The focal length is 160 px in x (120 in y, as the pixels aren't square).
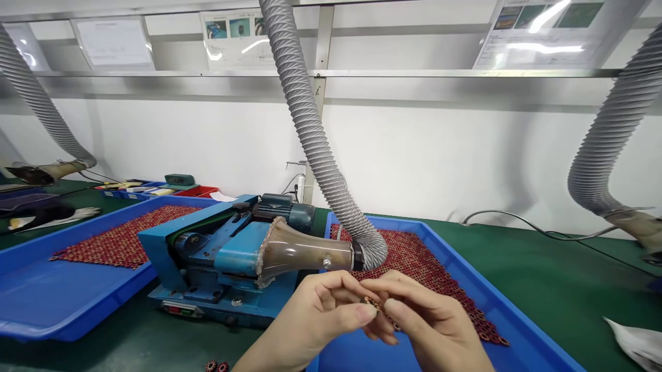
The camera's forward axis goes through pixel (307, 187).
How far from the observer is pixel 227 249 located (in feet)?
0.93

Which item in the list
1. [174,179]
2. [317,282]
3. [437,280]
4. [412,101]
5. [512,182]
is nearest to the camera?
[317,282]

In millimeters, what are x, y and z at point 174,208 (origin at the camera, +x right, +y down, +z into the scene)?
(-622, 131, 760)

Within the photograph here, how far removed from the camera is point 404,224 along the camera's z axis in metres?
0.64

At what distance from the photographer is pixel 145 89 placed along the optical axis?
0.73m

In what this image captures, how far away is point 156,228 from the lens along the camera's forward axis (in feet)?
0.91

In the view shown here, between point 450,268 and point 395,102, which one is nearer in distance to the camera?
point 450,268

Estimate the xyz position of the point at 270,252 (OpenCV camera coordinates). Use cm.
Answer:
(-6.7, 15.4, 29.2)

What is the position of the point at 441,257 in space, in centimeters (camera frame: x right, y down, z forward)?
(41.4, 28.4, 49.7)

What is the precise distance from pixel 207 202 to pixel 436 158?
1.07 meters

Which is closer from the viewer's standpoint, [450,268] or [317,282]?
[317,282]

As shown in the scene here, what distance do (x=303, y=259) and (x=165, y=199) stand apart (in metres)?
0.85

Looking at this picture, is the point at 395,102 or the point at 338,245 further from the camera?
the point at 395,102

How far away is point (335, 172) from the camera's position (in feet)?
1.29

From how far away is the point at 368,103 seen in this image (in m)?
0.64

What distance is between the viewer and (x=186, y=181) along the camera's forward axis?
3.172 ft

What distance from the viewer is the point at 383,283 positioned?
0.14 m

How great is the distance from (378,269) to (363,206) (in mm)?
421

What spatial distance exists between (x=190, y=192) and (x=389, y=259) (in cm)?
104.1

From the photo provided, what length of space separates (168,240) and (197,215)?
3.58 inches

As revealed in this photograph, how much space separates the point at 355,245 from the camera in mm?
331

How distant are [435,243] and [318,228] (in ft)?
1.30

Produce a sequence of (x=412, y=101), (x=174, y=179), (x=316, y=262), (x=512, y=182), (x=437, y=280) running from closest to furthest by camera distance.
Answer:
(x=316, y=262)
(x=437, y=280)
(x=412, y=101)
(x=512, y=182)
(x=174, y=179)
